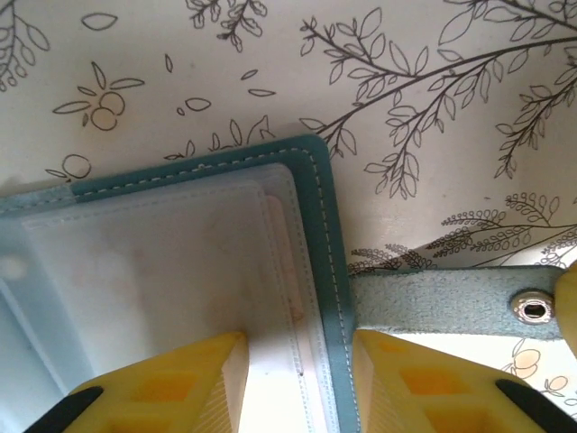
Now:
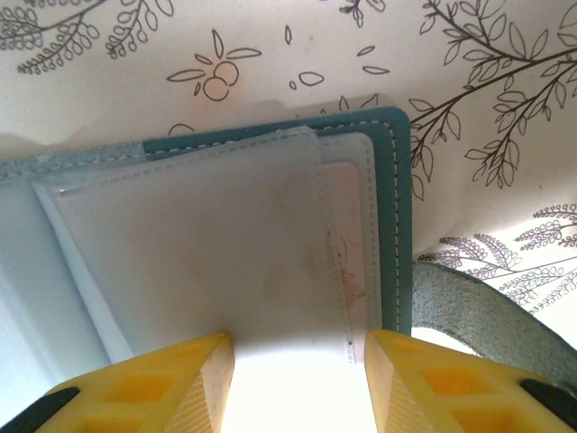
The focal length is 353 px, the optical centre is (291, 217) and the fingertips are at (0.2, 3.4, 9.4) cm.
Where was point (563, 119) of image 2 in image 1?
[456, 130]
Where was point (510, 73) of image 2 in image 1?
[397, 89]
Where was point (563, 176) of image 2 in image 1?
[466, 184]
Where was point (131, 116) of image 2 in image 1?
[22, 149]
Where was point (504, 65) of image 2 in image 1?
[390, 81]
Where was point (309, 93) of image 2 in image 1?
[198, 118]
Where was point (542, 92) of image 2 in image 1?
[431, 105]
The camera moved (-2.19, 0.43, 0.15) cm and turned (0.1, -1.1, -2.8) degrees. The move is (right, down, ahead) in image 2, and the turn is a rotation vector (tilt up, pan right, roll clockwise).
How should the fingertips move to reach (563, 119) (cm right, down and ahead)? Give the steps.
Same point in image 1: (456, 130)
Lens distortion: small
Without the rotation = (456, 130) rotated by (-0.1, 1.1, 2.8) degrees = (468, 138)
Shift in x = 468 − 563 = -95 px
Pixels from centre = 468 − 291 = 177 px
Depth = (focal length × move right − pixels from centre × move ahead) / shift = (353 × (-2.19) − 177 × 0.15) / (-95) = (-773.07 − 26.55) / (-95) = -799.62 / (-95) = 8.4 cm
Right of the camera = (x − centre x) × depth / focal length = (563 − 291) × 8.4 / 353 = 6.5 cm
Down from the camera = (y − centre y) × depth / focal length = (119 − 217) × 8.4 / 353 = -2.3 cm
From the fingertips = (right, down, depth) − fingertips = (6.5, -2.3, 8.4) − (0.2, 3.4, 9.4) = (6.3, -5.7, -1.0) cm
Between the fingers? no
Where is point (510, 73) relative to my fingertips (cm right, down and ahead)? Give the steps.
Same point in image 1: (397, 89)
Lens distortion: small
Without the rotation = (397, 89) rotated by (-0.1, 1.1, 2.8) degrees = (411, 94)
Shift in x = 411 − 510 = -99 px
Pixels from centre = 411 − 291 = 120 px
Depth = (focal length × move right − pixels from centre × move ahead) / shift = (353 × (-2.19) − 120 × 0.15) / (-99) = (-773.07 − 18) / (-99) = -791.07 / (-99) = 8.0 cm
Right of the camera = (x − centre x) × depth / focal length = (510 − 291) × 8.0 / 353 = 5.0 cm
Down from the camera = (y − centre y) × depth / focal length = (73 − 217) × 8.0 / 353 = -3.3 cm
From the fingertips = (right, down, depth) − fingertips = (5.0, -3.3, 8.0) − (0.2, 3.4, 9.4) = (4.8, -6.7, -1.4) cm
Between the fingers? no
